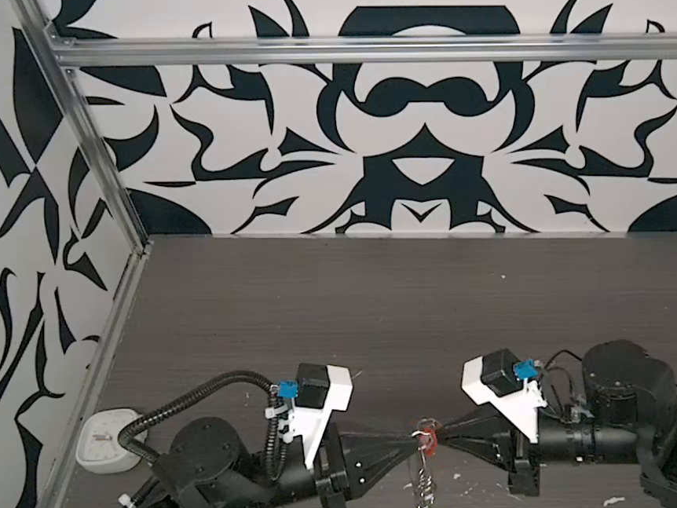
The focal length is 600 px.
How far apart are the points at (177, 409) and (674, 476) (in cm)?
39.3
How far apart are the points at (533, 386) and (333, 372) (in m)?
0.18
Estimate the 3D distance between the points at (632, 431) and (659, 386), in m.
0.07
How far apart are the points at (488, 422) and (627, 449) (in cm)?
12.5
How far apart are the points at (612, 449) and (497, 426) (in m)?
0.10
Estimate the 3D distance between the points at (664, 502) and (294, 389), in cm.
32.6
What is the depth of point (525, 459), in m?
0.53
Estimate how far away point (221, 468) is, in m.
0.48
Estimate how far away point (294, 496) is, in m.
0.55
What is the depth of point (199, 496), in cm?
49.3
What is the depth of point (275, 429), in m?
0.52
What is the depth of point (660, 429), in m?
0.49
